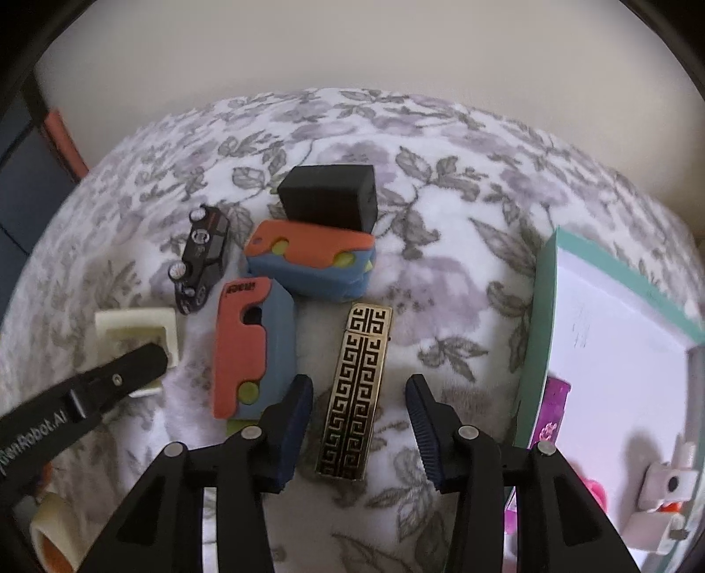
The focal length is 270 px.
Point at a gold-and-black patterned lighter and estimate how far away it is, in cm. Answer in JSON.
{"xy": [359, 383], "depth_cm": 11.8}
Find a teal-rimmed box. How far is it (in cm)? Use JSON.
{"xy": [542, 308], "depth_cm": 11.6}
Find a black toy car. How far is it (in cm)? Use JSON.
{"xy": [203, 260], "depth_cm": 13.3}
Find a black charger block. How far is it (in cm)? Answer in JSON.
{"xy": [331, 198], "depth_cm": 13.4}
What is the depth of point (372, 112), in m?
0.245
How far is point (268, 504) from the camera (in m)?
0.101
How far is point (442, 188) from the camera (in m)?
0.179
